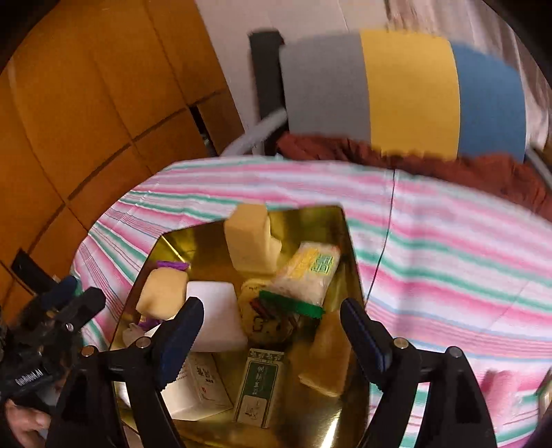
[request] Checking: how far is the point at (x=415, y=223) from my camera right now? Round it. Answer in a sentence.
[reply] The camera sees the point at (x=415, y=223) at a depth of 10in.
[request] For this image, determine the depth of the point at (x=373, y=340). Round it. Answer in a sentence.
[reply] By my estimate, the point at (x=373, y=340) is 3in from the camera.
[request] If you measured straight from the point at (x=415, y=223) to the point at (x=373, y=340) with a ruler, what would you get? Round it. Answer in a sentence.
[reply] The point at (x=373, y=340) lies at a distance from the point at (x=415, y=223) of about 9in.
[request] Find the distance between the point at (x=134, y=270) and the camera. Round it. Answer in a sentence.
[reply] Seen from the camera, the point at (x=134, y=270) lies at a depth of 14in.
